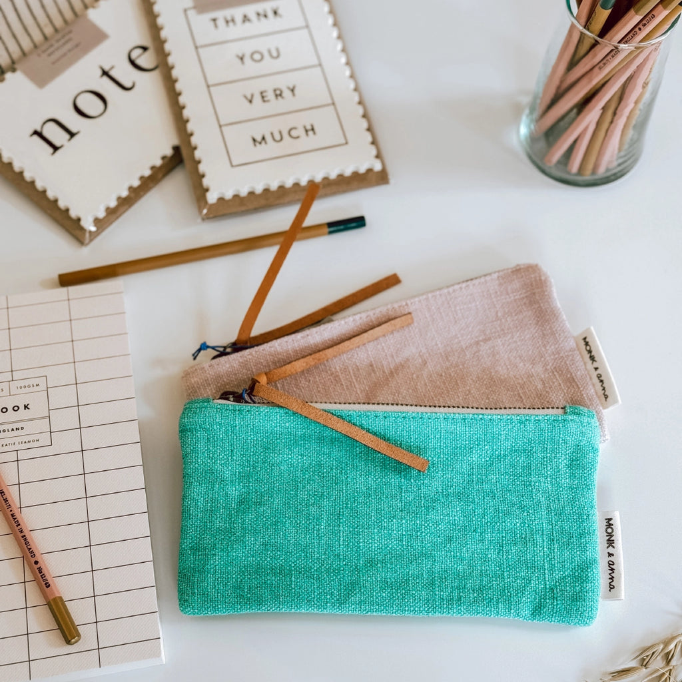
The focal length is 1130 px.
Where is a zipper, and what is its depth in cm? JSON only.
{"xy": [415, 407], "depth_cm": 58.5}
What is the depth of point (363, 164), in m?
0.661
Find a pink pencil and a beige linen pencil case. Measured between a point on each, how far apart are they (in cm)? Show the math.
Pink pencil: pixel (623, 114), depth: about 62.1 cm
Beige linen pencil case: pixel (435, 353), depth: about 61.5 cm
Offset across the image: about 16.7 cm
Depth offset = 62.1 - 61.5 = 0.6 cm
Distance = sqrt(offset across the image^2 + depth offset^2) = sqrt(16.7^2 + 0.6^2) = 16.7 cm
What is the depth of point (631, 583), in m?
0.598
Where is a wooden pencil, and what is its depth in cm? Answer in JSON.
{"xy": [203, 254], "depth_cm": 63.9}
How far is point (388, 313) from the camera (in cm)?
61.8
